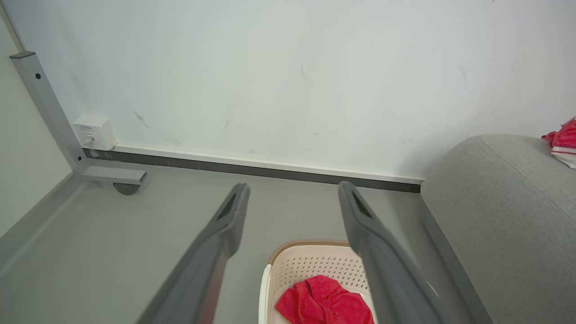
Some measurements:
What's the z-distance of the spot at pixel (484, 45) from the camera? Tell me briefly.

About 533 millimeters from the camera.

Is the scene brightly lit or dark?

Brightly lit

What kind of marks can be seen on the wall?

The wall has a few faint dark scuff marks.

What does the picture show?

Two grey gripper fingers reach over a pale basket holding red cloth, with a grey upholstered piece of furniture to the right and a pale wall behind.

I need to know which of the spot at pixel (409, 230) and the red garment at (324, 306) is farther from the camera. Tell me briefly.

Looks like the spot at pixel (409, 230).

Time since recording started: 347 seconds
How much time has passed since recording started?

347 seconds

